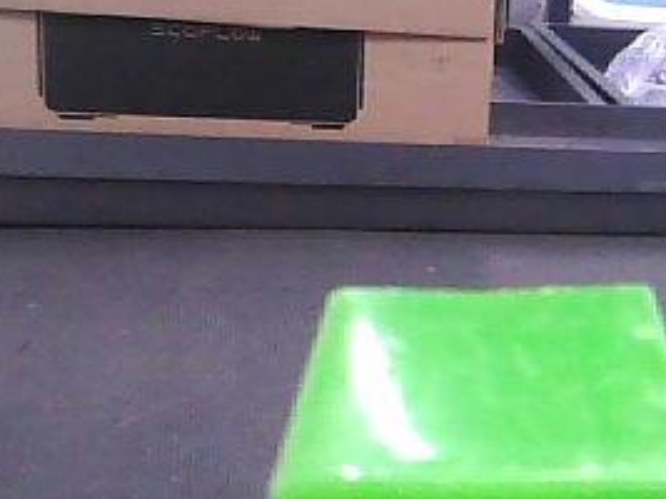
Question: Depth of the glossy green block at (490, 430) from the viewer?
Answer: Roughly 9.1 centimetres.

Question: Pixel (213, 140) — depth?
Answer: It's about 94.2 centimetres away.

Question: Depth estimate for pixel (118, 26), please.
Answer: Pixel (118, 26) sits about 93.3 centimetres away.

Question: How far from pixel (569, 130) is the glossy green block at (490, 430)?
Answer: That's roughly 116.4 centimetres.

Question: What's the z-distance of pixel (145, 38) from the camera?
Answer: 93.8 centimetres or so.

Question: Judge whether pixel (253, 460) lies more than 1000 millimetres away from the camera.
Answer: Nope.

